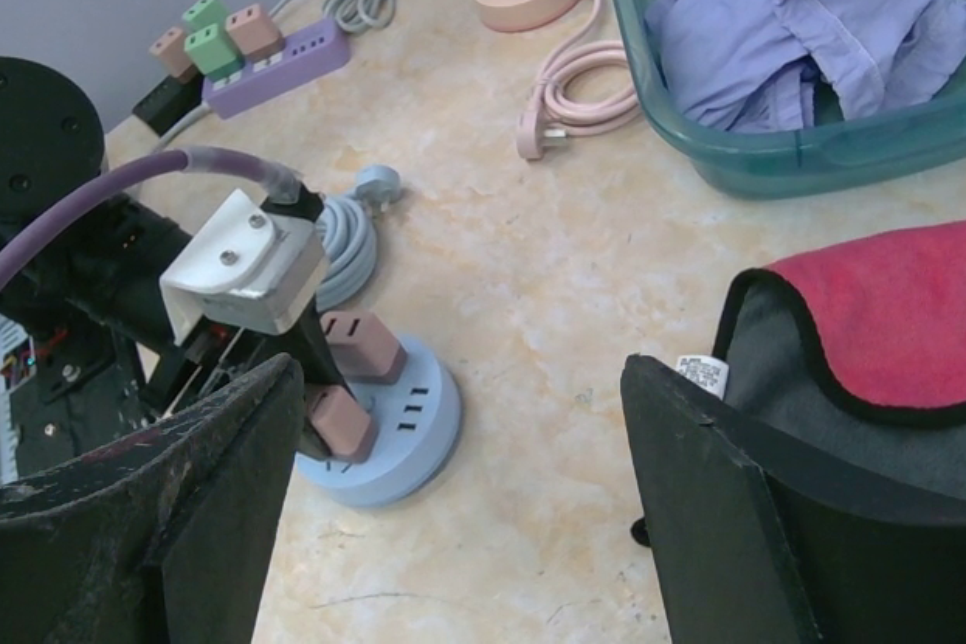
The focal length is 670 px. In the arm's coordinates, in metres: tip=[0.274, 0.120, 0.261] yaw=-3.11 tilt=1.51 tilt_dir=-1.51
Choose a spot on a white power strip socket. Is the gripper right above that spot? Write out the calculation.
White power strip socket: at (417, 404)
Spot straight below the gripper: (626, 592)
Offset right in the picture ~ -0.107 m
Offset up in the picture ~ 0.104 m
Picture right, in the arm's axes = (cos(yaw), sin(yaw)) = (cos(-3.11), sin(-3.11)) = (-1.000, -0.032)
Picture up, in the arm's axes = (-sin(yaw), cos(yaw)) = (0.032, -1.000)
Move = offset right * picture right + offset up * picture up = -0.107 * (-1.000, -0.032) + 0.104 * (0.032, -1.000) = (0.110, -0.101) m
New position = tip + move = (0.274, 0.120) + (0.110, -0.101) = (0.384, 0.019) m
Distance to move = sqrt(0.110**2 + (-0.101)**2) = 0.149 m
Lined up (within 0.02 m)? 0.149 >= 0.02, so no
